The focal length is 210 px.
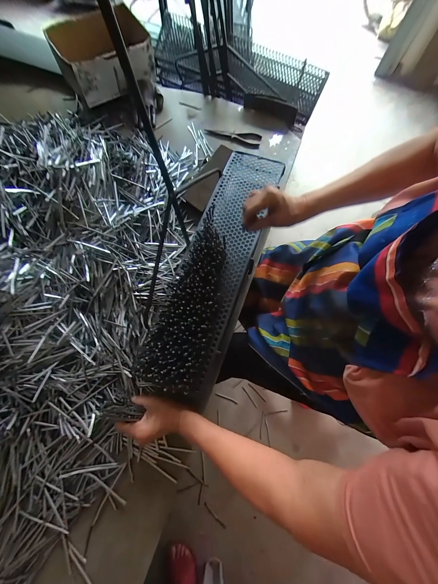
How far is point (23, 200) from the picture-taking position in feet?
1.76

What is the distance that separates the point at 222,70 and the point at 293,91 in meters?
0.27

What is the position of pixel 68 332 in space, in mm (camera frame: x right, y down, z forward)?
(-337, 91, 480)

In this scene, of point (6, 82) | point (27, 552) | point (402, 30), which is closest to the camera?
point (27, 552)

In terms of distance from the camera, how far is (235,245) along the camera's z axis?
495mm

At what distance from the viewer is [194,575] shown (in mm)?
693

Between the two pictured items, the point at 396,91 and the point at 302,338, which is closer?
the point at 302,338

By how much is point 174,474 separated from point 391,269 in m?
0.50

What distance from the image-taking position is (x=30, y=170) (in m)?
0.53

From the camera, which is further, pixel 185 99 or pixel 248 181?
pixel 185 99

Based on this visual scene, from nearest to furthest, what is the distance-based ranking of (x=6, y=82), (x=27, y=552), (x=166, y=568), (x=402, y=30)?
1. (x=27, y=552)
2. (x=166, y=568)
3. (x=6, y=82)
4. (x=402, y=30)

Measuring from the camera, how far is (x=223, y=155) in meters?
0.67

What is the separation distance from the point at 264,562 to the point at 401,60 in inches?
120.37

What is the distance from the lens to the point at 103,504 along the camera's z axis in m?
0.40

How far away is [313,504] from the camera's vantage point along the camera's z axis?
256 millimetres

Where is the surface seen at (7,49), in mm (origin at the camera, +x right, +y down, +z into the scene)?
(-697, -799, 706)

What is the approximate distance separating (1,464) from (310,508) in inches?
22.21

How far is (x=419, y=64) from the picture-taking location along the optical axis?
157.4cm

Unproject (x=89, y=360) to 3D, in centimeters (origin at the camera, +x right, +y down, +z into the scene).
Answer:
(-28.1, 14.9, 46.5)

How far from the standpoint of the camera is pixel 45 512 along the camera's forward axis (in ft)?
1.29

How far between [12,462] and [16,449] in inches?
0.88

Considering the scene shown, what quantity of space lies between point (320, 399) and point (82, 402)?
0.48m

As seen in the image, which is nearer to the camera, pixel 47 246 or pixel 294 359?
pixel 294 359
